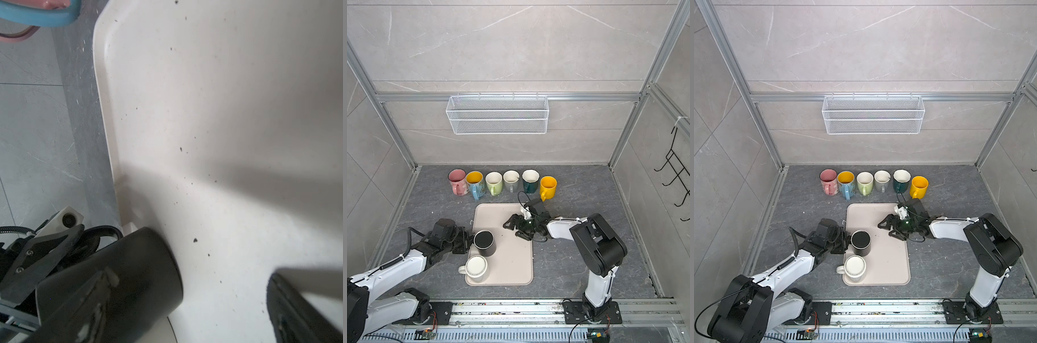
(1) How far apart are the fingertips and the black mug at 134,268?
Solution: approximately 89 millimeters
